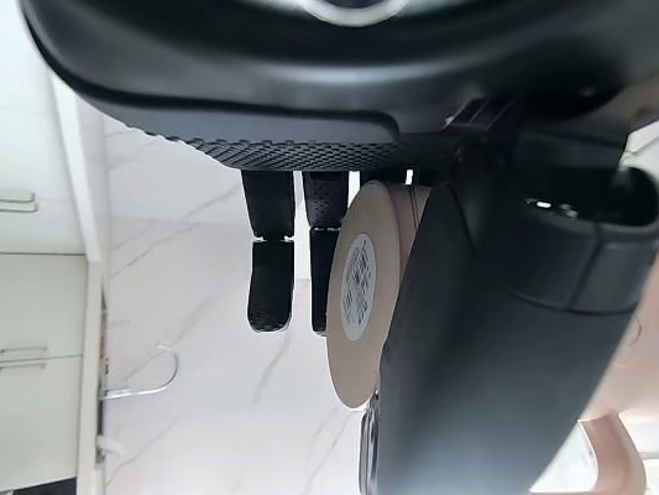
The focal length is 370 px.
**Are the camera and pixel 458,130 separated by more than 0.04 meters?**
Yes

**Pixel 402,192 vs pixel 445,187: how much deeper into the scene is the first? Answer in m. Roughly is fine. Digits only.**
0.03

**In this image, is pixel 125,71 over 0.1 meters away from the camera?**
No

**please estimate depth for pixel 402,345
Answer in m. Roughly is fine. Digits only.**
0.07

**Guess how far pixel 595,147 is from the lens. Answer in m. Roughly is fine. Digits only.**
0.05

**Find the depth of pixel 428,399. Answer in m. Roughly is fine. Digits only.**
0.07

